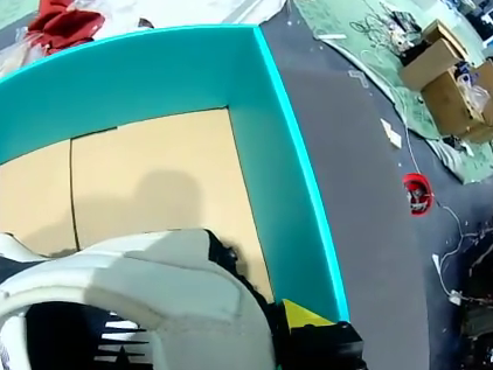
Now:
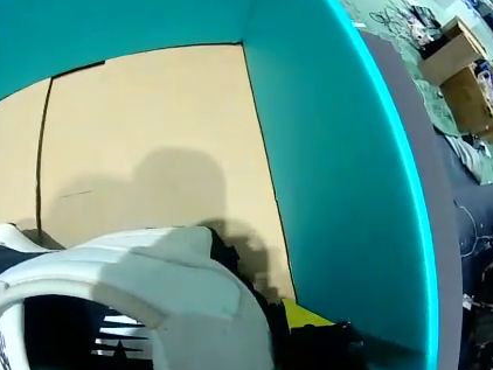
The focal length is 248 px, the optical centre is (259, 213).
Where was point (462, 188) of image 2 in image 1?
[444, 189]
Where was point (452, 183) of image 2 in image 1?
[435, 185]
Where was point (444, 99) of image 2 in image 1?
[425, 104]
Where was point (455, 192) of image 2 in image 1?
[437, 193]
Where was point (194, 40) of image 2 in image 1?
[188, 106]
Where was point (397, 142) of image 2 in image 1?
[317, 223]
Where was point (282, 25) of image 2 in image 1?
[256, 112]
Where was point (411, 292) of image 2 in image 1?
[329, 301]
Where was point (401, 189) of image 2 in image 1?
[319, 248]
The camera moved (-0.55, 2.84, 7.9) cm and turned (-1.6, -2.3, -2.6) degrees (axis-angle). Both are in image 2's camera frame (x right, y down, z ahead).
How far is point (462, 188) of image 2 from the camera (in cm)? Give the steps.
Same point in image 1: (444, 189)
Lens distortion: too large to triangulate
Depth by eye ≈ 142.1 cm
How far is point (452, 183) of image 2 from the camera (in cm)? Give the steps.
Same point in image 1: (435, 185)
Lens distortion: too large to triangulate
Depth by eye ≈ 138.9 cm
